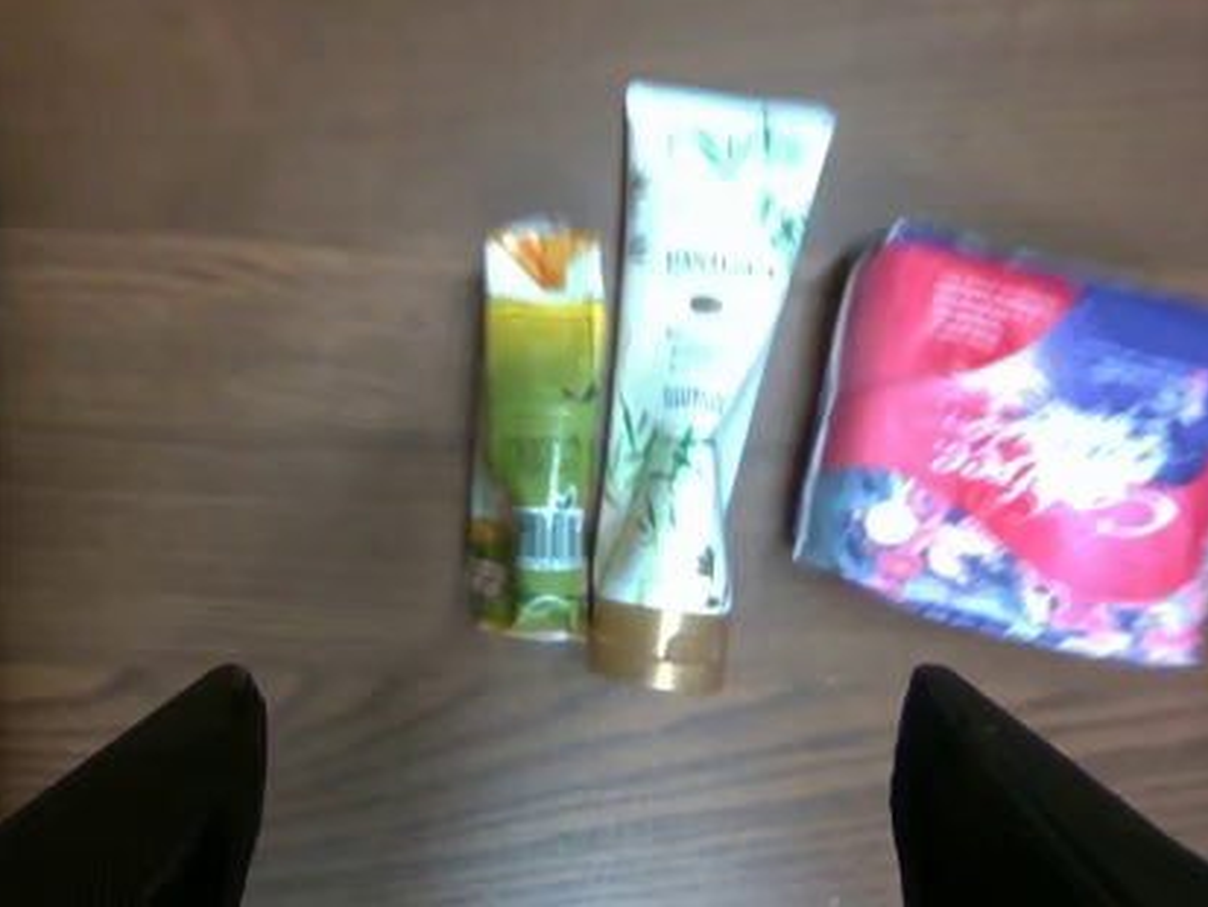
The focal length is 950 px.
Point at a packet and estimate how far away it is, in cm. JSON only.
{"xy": [1022, 452], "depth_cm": 30.3}
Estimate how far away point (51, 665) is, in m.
0.350
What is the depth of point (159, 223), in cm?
35.8
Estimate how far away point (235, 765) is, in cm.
8.9
